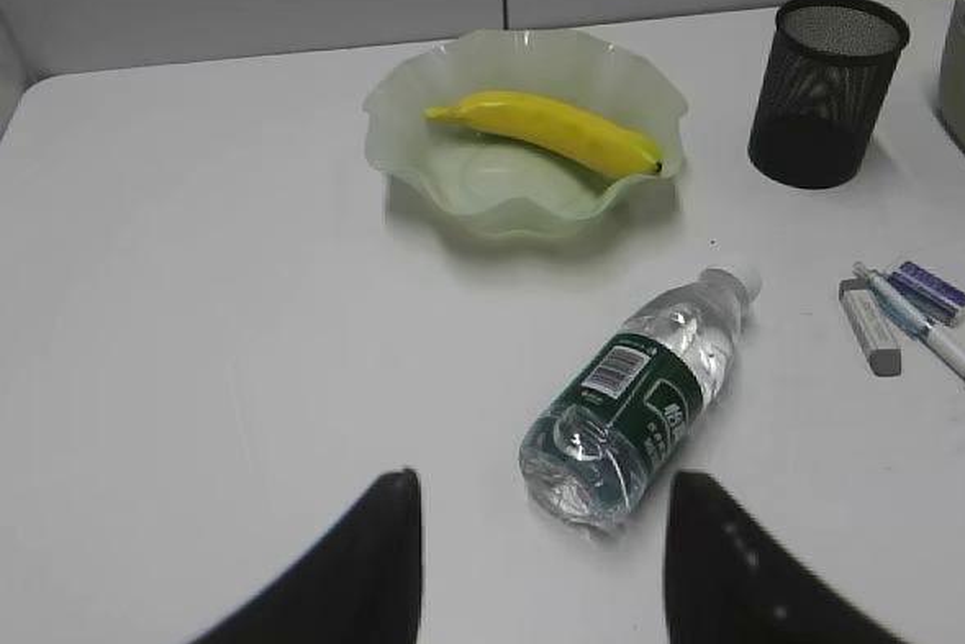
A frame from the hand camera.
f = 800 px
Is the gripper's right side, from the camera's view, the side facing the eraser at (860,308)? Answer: yes
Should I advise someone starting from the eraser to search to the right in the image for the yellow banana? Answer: no
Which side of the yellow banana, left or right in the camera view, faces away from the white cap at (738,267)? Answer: left
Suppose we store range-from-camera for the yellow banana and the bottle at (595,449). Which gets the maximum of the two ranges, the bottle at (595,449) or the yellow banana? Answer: the yellow banana
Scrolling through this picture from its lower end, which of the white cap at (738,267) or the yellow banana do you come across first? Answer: the white cap
